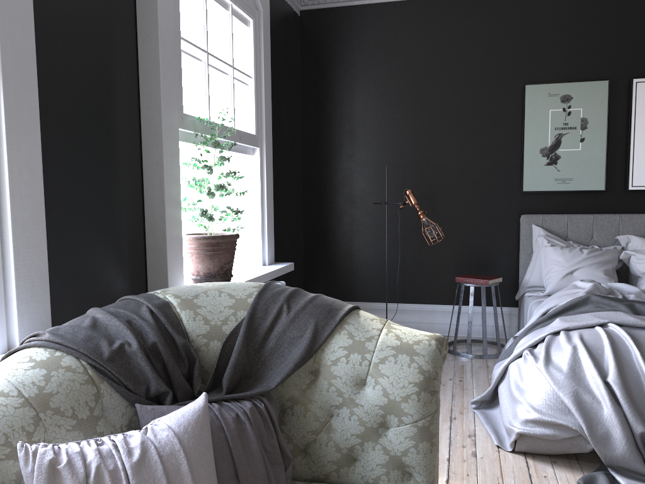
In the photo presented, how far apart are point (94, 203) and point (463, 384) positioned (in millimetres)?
3072

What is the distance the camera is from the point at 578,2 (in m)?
5.42

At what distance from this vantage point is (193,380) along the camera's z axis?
1.95 metres

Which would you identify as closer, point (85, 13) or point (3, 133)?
point (3, 133)

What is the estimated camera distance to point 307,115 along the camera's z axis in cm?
618

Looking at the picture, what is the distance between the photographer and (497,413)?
146 inches

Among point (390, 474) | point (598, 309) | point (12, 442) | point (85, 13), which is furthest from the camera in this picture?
point (598, 309)

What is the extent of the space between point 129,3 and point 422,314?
4224 millimetres

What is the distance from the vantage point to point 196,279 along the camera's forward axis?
11.6 feet

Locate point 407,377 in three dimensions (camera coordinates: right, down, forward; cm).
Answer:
(31, 45, 202)

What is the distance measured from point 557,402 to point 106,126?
2.82 metres

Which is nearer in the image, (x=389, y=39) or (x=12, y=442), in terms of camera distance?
(x=12, y=442)

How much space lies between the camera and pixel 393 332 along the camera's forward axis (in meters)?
2.15

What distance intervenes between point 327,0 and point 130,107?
12.0 ft

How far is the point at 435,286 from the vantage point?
601 cm

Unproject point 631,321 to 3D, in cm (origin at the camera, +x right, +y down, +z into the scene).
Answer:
(187, 41, 338)

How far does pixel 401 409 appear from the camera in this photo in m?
2.00

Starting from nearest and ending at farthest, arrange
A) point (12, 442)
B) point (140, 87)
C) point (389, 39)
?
point (12, 442), point (140, 87), point (389, 39)

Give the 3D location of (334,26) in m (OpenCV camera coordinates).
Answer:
(0.13, -2.44, 6.01)

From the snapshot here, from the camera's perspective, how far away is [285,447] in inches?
76.9

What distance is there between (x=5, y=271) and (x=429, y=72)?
480 cm

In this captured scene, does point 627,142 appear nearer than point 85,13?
No

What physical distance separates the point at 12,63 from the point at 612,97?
5259 mm
